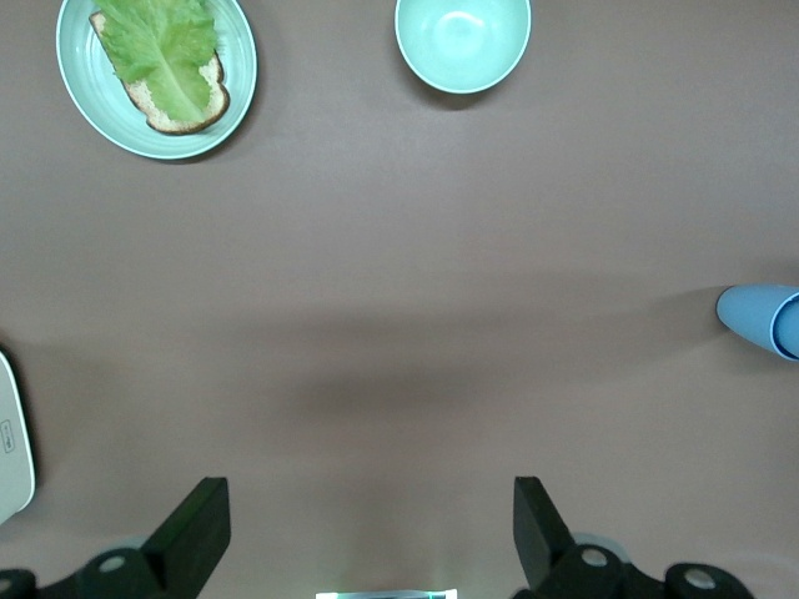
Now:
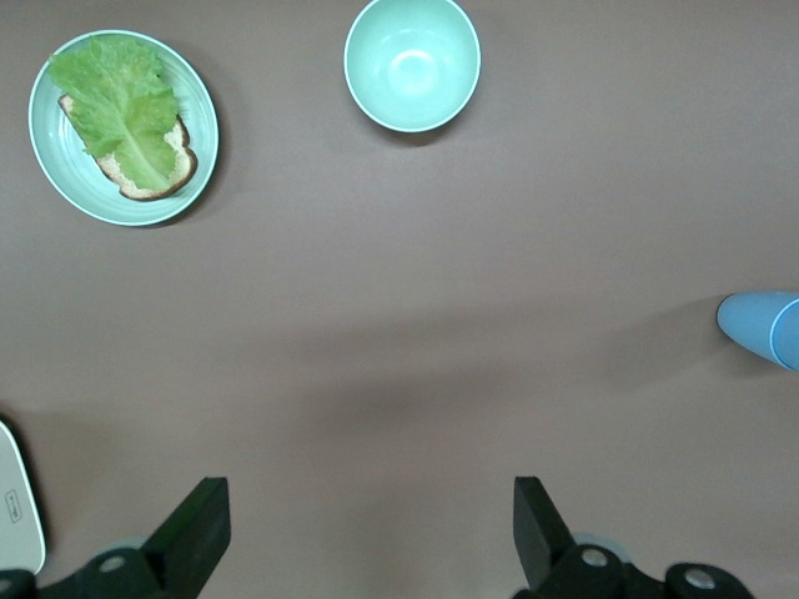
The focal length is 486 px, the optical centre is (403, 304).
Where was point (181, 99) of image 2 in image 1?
[219, 33]
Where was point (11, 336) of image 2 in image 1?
[15, 261]
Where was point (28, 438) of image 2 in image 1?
[25, 370]
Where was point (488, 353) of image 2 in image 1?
[500, 322]
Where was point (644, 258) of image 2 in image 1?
[657, 244]
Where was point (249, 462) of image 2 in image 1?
[252, 410]
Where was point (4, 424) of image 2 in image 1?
[2, 354]
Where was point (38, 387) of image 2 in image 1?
[39, 317]
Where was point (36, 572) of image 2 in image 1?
[25, 504]
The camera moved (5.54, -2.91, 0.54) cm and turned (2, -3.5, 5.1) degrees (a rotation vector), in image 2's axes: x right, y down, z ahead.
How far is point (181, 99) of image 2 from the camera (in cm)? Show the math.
Same point in image 1: (219, 33)
Lens distortion: small
Without the rotation = (219, 33) rotated by (-2, 3.5, -5.1) degrees = (234, 76)
Disparity in x = 234 − 181 = 53 px
Pixels from centre = 234 − 403 = -169 px
Depth = (focal length × move right − pixels from centre × move ahead) / disparity = (486 × 5.54 − (-169) × 0.54) / 53 = (2692.44 − (-91.26)) / 53 = 2783.7 / 53 = 52.5 cm
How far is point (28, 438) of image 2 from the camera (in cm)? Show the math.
Same point in image 1: (25, 370)
Lens distortion: small
Without the rotation = (25, 370) rotated by (-2, 3.5, -5.1) degrees = (76, 415)
Disparity in x = 76 − 28 = 48 px
Pixels from centre = 76 − 403 = -327 px
Depth = (focal length × move right − pixels from centre × move ahead) / disparity = (486 × 5.54 − (-327) × 0.54) / 48 = (2692.44 − (-176.58)) / 48 = 2869.02 / 48 = 59.8 cm
